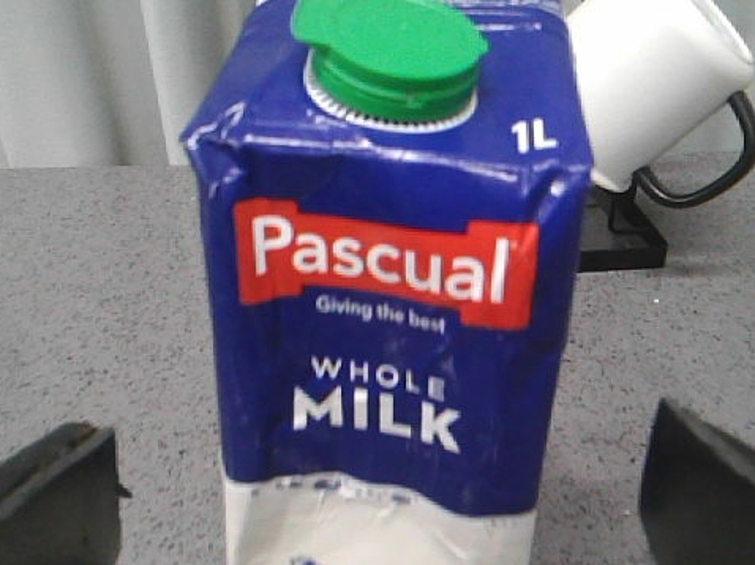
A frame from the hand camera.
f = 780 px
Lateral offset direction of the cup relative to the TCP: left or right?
right
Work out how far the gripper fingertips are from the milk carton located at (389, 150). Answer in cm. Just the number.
6.0
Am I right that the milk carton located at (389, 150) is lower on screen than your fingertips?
no
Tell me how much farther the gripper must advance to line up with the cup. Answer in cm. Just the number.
27.6
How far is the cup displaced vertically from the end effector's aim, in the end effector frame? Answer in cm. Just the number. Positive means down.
-4.9
